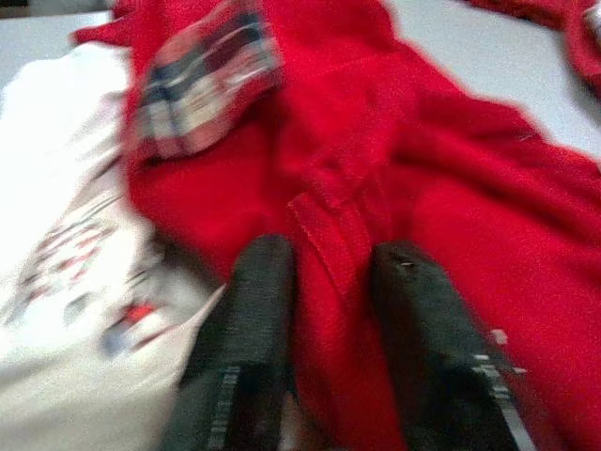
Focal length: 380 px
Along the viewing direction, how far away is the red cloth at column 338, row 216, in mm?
It's roughly 104 mm from the lens.
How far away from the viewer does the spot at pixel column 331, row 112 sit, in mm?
I'd say 146 mm.
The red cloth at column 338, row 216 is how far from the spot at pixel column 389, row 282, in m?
The distance is about 0.030 m.
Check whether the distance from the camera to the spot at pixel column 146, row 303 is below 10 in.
yes
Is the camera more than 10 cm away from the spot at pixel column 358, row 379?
no
